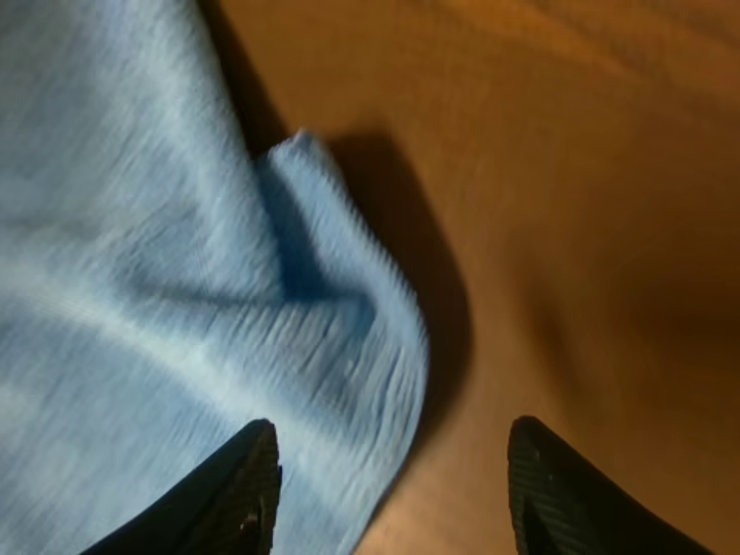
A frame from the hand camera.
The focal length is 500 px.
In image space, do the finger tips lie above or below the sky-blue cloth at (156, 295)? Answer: below
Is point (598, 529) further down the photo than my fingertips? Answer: yes
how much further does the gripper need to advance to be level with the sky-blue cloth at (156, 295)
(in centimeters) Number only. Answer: 11.0
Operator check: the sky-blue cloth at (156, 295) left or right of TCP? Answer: left
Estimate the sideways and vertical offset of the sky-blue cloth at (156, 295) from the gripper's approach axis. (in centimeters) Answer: 9.5 left; 2.1 down
